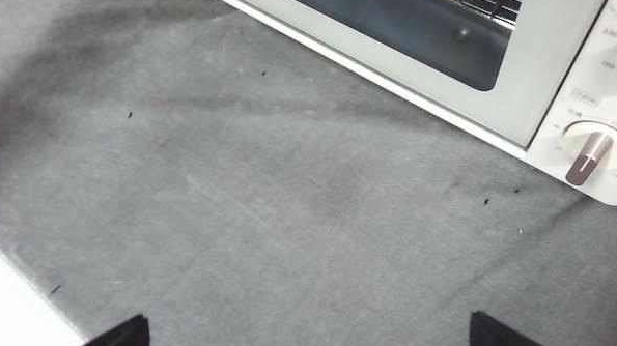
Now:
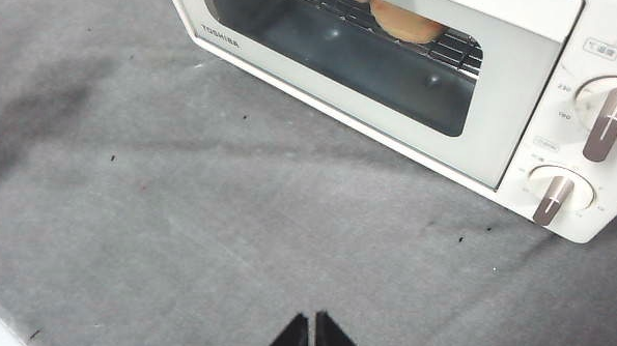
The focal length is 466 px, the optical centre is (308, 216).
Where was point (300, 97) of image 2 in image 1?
[321, 52]
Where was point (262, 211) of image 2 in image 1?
[281, 171]
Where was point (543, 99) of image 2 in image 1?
[586, 47]
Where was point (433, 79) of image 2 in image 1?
[463, 32]
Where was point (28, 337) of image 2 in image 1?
[49, 292]
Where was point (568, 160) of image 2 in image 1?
[608, 114]
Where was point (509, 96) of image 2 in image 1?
[549, 44]
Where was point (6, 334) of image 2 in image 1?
[28, 288]
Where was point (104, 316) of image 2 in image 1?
[123, 272]
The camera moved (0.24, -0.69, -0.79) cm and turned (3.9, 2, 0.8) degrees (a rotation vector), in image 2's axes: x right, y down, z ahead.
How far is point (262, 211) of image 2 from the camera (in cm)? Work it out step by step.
Match in image 1: (281, 171)
Lens distortion: small
With the camera's turn undone = (281, 171) rotated by (-3.9, -2, -0.8) degrees = (264, 203)
Parallax in y = 203 − 211 = -8 px, too small to triangulate
Depth by eye ≈ 38.4 cm
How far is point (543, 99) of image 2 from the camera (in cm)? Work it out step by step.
Match in image 1: (586, 47)
Lens distortion: small
With the camera's turn undone = (586, 47) rotated by (-3.9, -2, -0.8) degrees = (557, 81)
Parallax in y = 81 − 99 = -18 px
Pixels from centre = 81 − 216 = -135 px
Depth = (focal length × move down − pixels from centre × move ahead) ÷ parallax = (466 × (-0.69) − (-135) × (-0.79)) ÷ (-18) = (-321.54 − 106.65) ÷ (-18) = -428.19 ÷ (-18) = 23.8 cm
